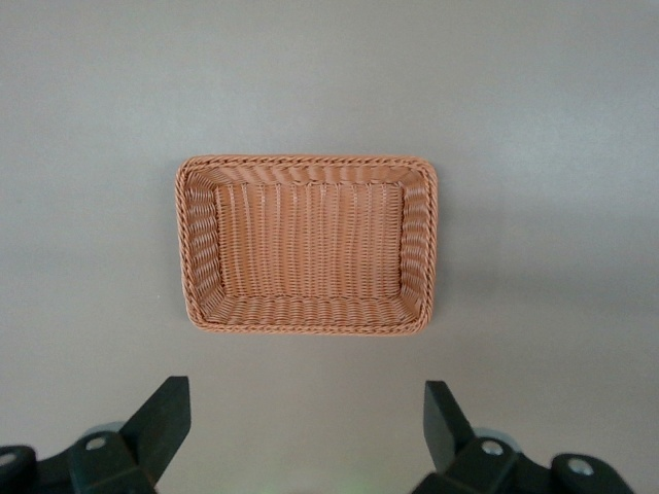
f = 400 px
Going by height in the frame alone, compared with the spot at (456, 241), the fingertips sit lower.
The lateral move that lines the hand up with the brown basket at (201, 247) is 17.8 centimetres to the left.
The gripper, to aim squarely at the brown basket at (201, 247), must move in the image up.
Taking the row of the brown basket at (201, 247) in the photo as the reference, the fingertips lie below it.
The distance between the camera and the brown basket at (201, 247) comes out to 56.8 centimetres.
